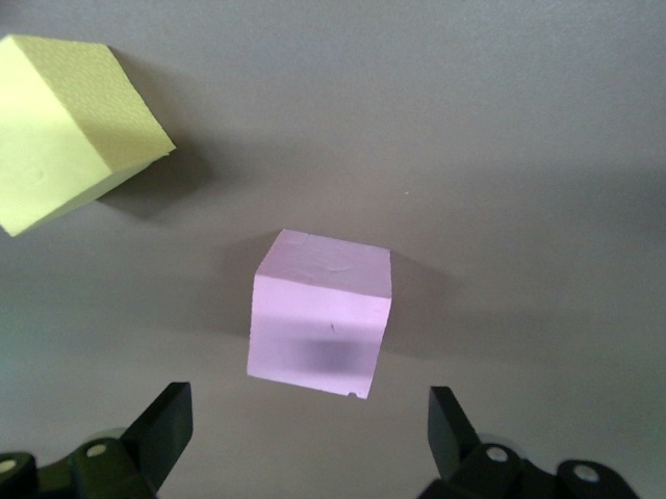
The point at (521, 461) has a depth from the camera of 10.3 cm.
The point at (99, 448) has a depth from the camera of 10.4 cm.
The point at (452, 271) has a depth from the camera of 23.5 cm.
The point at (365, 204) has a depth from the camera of 22.2 cm.
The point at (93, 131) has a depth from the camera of 16.4 cm.
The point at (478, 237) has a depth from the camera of 22.5 cm.
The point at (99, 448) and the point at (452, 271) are 18.8 cm apart.
